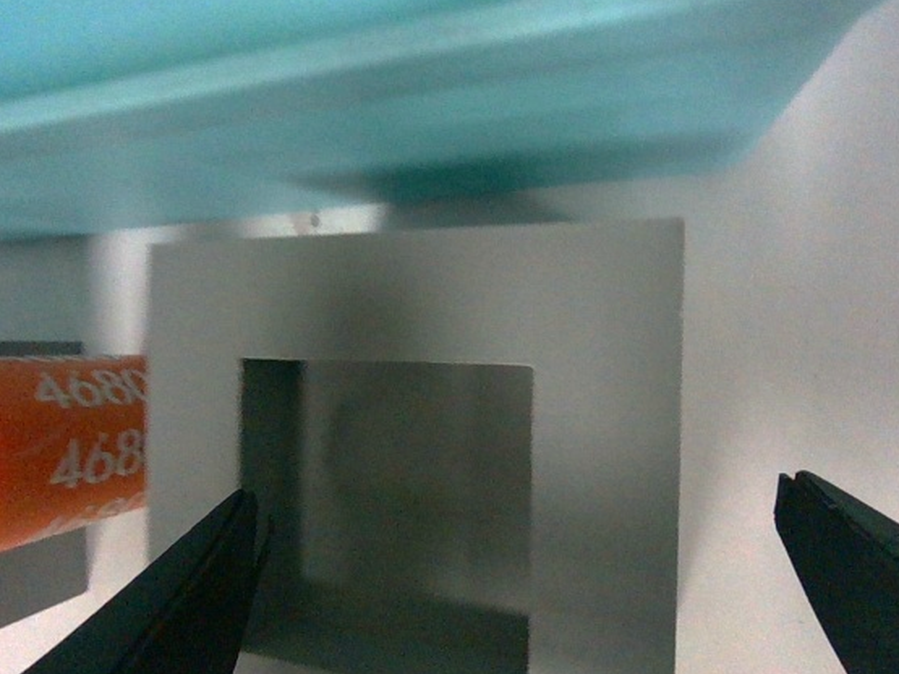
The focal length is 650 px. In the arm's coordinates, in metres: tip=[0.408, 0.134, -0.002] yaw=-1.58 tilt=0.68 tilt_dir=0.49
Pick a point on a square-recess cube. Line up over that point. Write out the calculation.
Square-recess cube: at (609, 376)
Going straight down, the gripper lands at: (508, 486)
Gap right in the picture ≈ 0.018 m
Gap up in the picture ≈ 0.019 m
Picture right, in the arm's axes = (cos(yaw), sin(yaw)) = (cos(-1.58), sin(-1.58)) = (-0.009, -1.000)
Picture up, in the arm's axes = (-sin(yaw), cos(yaw)) = (1.000, -0.009)
Move = gap right × picture right + gap up × picture up = 0.018 × (-0.009, -1.000) + 0.019 × (1.000, -0.009) = (0.019, -0.018) m
Goal = tip + move = (0.408, 0.134) + (0.019, -0.018) = (0.427, 0.116) m
Distance to move = √(0.019² + (-0.018)²) = 0.026 m
Lined up before moving (within 0.02 m)? 0.026 ≥ 0.02, so no
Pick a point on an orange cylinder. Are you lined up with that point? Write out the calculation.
Orange cylinder: at (34, 449)
Going straight down, the gripper lands at: (508, 486)
Gap right in the picture ≈ -0.105 m
Gap up in the picture ≈ 0.002 m
Picture right, in the arm's axes = (cos(yaw), sin(yaw)) = (cos(-1.58), sin(-1.58)) = (-0.009, -1.000)
Picture up, in the arm's axes = (-sin(yaw), cos(yaw)) = (1.000, -0.009)
Move = gap right × picture right + gap up × picture up = -0.105 × (-0.009, -1.000) + 0.002 × (1.000, -0.009) = (0.003, 0.105) m
Goal = tip + move = (0.408, 0.134) + (0.003, 0.105) = (0.411, 0.239) m
Distance to move = √(0.003² + 0.105²) = 0.105 m
Lined up (within 0.02 m)? 0.105 ≥ 0.02, so no
